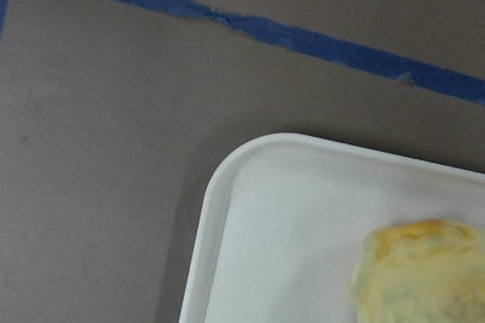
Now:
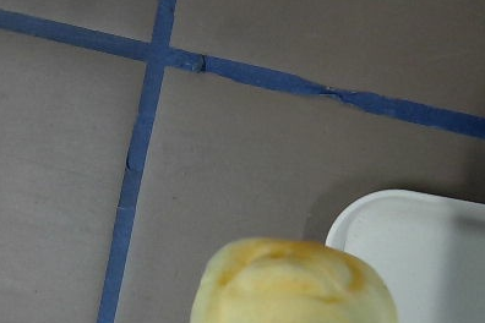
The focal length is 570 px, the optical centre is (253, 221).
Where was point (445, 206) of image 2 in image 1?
[346, 155]
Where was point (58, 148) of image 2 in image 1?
out of view
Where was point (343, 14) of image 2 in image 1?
out of view
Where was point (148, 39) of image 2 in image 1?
out of view
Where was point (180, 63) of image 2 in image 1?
out of view
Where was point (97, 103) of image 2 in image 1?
out of view
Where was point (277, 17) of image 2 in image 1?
out of view
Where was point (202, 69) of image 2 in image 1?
out of view
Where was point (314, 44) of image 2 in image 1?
out of view
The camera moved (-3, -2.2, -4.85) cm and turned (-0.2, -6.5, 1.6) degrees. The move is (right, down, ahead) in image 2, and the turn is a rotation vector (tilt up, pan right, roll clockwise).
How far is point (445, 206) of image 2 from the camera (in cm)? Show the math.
Match in image 1: (346, 155)
Lens distortion: small
Corrected for the turn = (346, 155) rotated by (0.2, 6.5, -1.6) degrees = (412, 148)
Shift in y = 148 - 206 = -58 px
Pixels from centre = 148 - 221 = -73 px
Depth = (focal length * move down - pixels from centre * move ahead) / shift = (570 * (-2.2) - (-73) * (-4.85)) / (-58) = (-1254 - 354.05) / (-58) = -1608.05 / (-58) = 27.7 cm
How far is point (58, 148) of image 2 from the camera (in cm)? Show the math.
Match in image 1: out of view, so can't triangulate
Depth by eye ~ 31.3 cm
